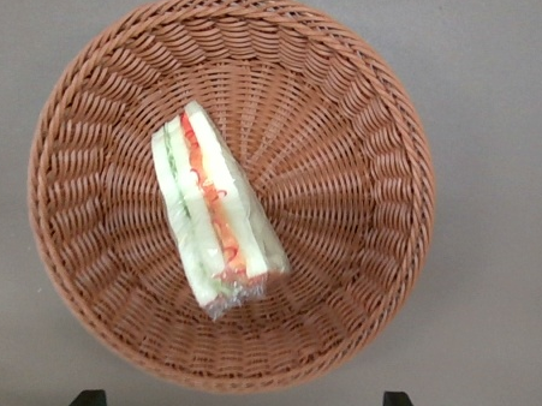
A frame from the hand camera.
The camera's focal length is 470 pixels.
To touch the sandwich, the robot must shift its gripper 3.0 cm left, 4.8 cm up and 13.0 cm forward.
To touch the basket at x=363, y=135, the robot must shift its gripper 7.5 cm right, 10.6 cm up and 21.6 cm forward.
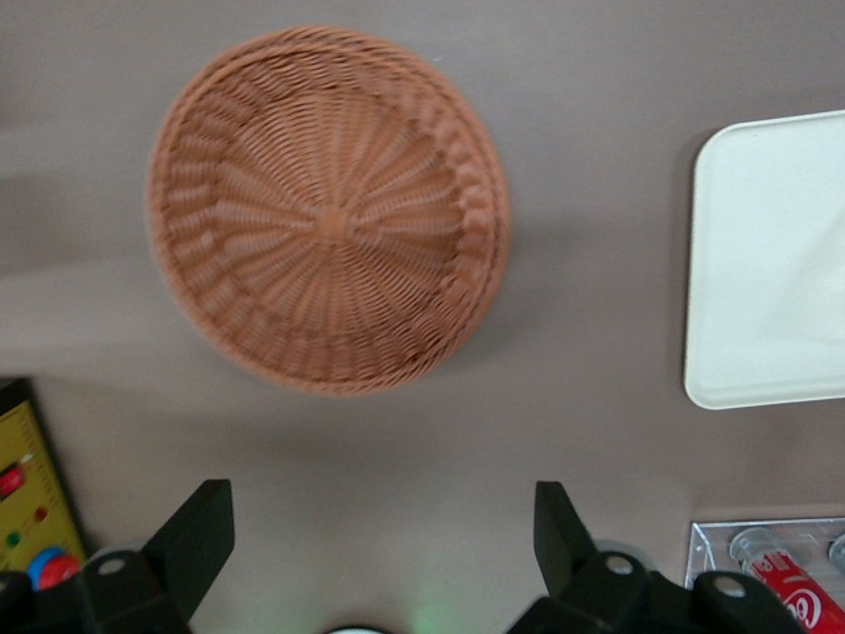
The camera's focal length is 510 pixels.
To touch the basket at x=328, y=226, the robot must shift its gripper 7.3 cm left, 8.9 cm up and 31.0 cm forward.
